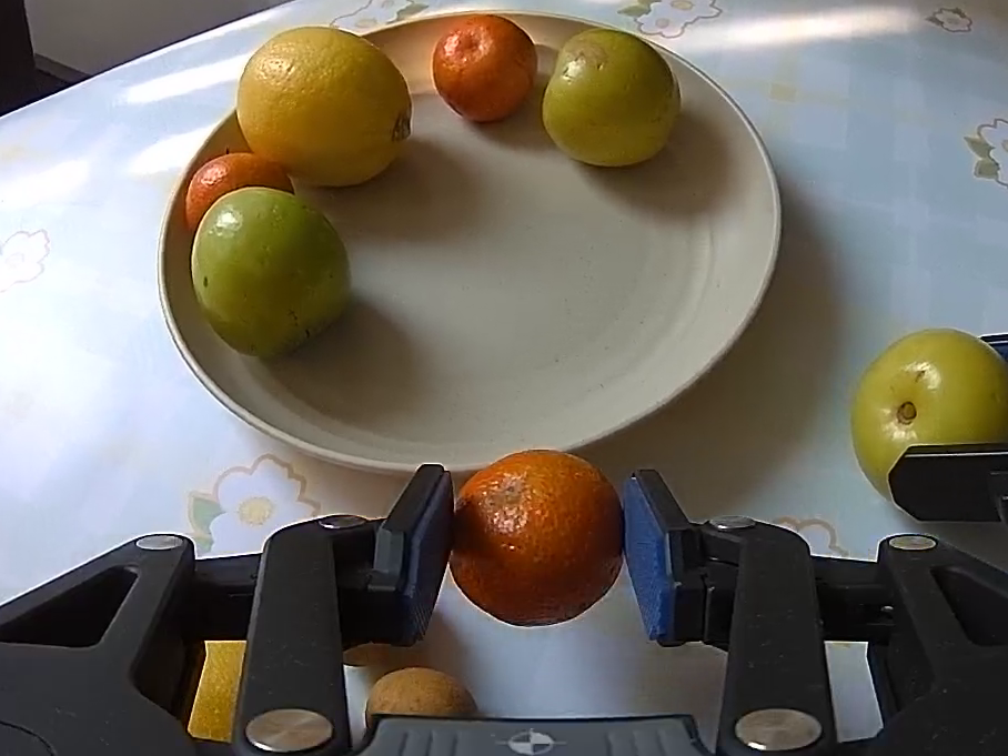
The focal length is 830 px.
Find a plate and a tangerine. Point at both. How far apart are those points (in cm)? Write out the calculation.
Plate: pixel (533, 296), depth ≈ 25.7 cm
Tangerine: pixel (538, 522), depth ≈ 14.6 cm
Difference in the image plane ≈ 4.0 cm
Depth difference = 25.7 - 14.6 = 11.1 cm
Total distance = sqrt(difference in the image plane^2 + depth difference^2) = sqrt(4.0^2 + 11.1^2) = 11.8 cm
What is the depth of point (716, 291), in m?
0.243
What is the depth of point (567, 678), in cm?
18.6
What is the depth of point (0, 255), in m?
0.286
